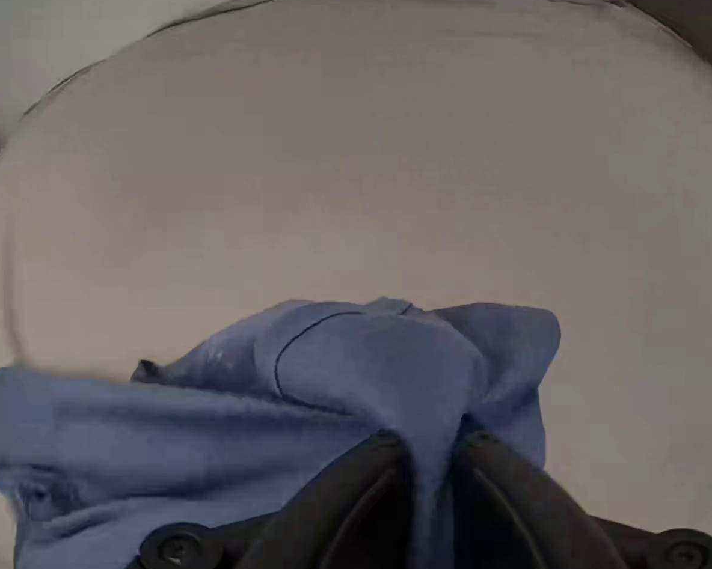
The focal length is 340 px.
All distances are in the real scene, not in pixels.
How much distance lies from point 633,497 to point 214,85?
0.654 m

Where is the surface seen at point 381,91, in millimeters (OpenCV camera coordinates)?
(21, -226, 361)

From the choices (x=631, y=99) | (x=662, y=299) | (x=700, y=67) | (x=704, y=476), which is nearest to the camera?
(x=704, y=476)

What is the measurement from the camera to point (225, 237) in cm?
28.8

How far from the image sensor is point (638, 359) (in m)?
0.185

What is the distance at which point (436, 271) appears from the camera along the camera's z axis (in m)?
0.244

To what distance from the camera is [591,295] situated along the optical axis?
21.4cm

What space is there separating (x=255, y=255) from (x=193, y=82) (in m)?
0.392

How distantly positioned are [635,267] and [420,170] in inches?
8.29

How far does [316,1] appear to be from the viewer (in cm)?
58.0

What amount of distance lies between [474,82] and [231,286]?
35.5cm

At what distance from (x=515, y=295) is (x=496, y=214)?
0.246 feet

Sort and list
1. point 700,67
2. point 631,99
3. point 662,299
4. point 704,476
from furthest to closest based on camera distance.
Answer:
point 700,67
point 631,99
point 662,299
point 704,476

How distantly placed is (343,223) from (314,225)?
2.4cm

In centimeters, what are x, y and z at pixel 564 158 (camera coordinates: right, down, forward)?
(20.3, -12.8, 27.9)

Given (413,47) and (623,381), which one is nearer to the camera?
(623,381)

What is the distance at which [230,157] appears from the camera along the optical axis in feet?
1.112

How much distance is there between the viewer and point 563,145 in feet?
0.946

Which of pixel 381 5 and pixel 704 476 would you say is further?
pixel 381 5

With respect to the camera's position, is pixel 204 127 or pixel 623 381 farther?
pixel 204 127

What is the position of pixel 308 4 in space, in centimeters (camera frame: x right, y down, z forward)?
(-13.9, -59.1, 57.5)

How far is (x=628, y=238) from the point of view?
0.753 ft

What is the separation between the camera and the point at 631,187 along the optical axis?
9.99 inches
